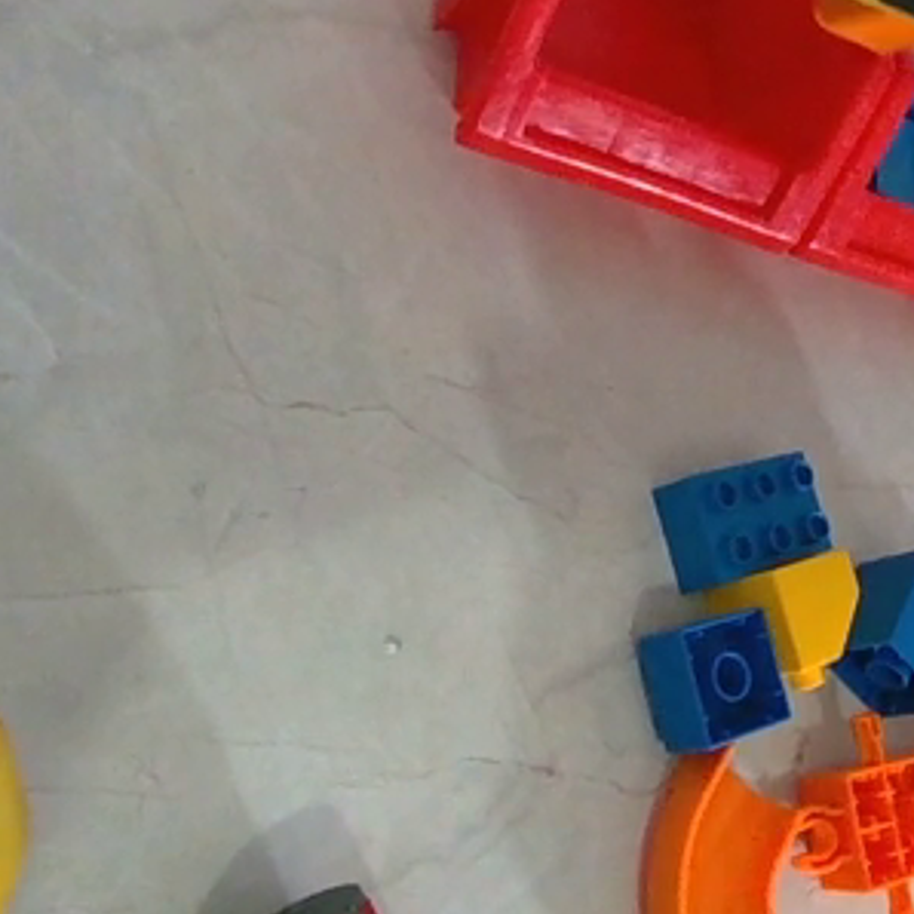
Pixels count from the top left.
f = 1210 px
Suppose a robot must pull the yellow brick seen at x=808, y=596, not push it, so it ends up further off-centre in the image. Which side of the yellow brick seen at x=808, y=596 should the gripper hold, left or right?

right

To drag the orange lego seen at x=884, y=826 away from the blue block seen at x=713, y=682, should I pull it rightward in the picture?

yes

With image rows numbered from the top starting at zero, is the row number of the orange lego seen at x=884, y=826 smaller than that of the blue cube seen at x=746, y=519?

no

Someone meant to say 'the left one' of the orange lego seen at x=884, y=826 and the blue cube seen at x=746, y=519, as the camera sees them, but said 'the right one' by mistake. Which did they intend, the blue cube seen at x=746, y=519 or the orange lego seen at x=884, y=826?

the blue cube

